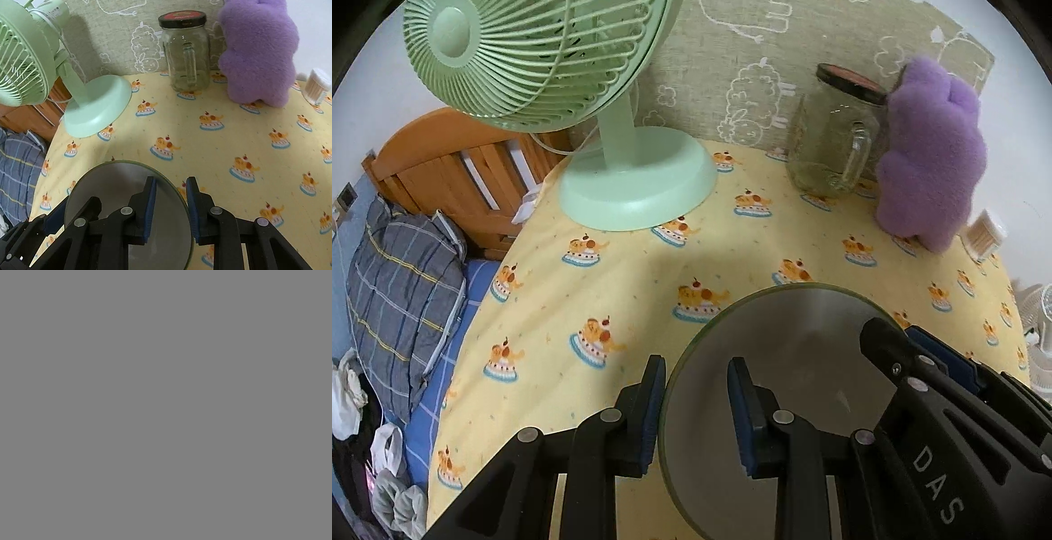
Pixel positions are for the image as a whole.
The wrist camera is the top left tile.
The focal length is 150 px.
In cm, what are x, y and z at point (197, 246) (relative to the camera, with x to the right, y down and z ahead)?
(3.6, 12.9, 14.3)

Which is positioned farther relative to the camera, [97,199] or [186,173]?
[186,173]

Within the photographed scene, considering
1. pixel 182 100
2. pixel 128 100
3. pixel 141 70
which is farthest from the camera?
pixel 141 70

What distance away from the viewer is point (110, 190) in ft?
0.446

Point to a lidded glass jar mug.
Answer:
[186, 54]

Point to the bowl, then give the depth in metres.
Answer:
[114, 188], 0.136 metres

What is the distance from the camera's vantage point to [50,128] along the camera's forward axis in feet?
1.968

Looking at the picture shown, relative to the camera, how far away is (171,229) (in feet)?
0.342

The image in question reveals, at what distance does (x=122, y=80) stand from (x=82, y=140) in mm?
149

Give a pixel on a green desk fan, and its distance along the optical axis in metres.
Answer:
[96,111], 0.271 metres

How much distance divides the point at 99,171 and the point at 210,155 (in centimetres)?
14.2

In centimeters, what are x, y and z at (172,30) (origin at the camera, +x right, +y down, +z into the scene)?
(0.7, -14.6, 18.0)

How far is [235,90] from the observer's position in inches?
8.92

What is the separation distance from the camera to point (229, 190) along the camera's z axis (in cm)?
17.2

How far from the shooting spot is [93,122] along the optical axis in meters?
0.263

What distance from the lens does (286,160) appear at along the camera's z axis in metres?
0.172

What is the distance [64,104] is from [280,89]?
21.74 inches

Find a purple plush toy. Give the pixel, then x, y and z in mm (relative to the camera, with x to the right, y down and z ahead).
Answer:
(258,46), at (128, -127, 160)

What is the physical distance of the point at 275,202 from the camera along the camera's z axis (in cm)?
14.8

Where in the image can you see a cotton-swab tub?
(317, 86)

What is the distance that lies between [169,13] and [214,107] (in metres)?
0.177

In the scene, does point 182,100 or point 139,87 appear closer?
point 182,100
